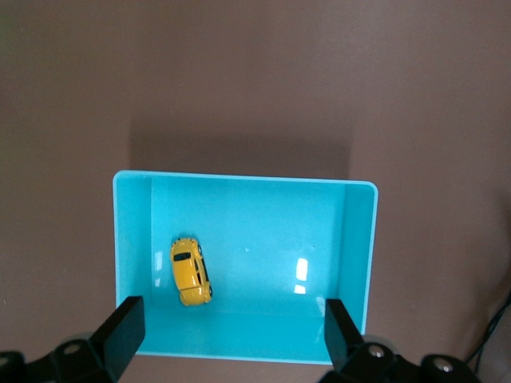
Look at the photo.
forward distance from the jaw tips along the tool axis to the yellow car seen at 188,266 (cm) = 28.1
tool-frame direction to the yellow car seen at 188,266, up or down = down
